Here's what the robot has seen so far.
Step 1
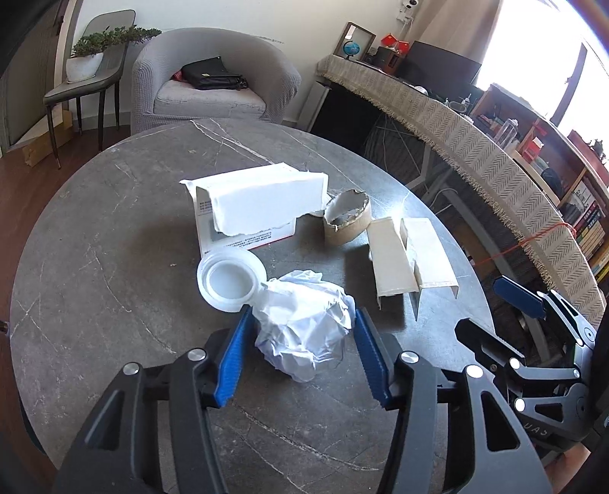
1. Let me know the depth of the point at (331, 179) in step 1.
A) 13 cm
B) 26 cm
B
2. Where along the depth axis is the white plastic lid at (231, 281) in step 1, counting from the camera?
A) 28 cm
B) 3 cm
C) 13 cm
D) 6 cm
C
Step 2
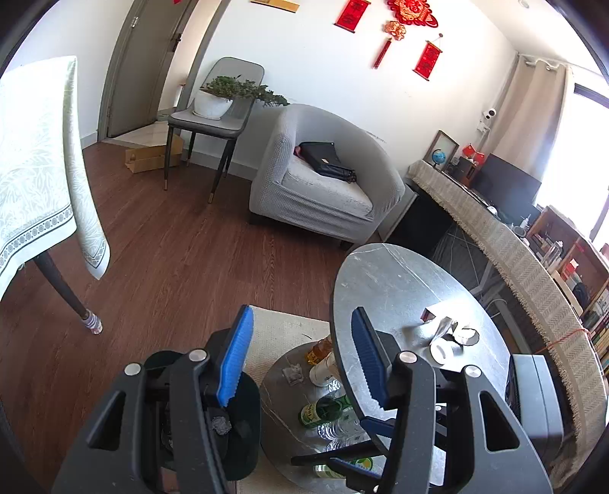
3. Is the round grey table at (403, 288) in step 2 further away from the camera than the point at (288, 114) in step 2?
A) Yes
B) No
B
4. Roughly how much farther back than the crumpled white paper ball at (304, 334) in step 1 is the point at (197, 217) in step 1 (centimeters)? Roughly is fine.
2 cm
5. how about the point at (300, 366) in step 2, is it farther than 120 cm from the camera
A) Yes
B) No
B
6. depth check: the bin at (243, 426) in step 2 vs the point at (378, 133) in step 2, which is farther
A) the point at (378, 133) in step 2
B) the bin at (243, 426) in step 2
A
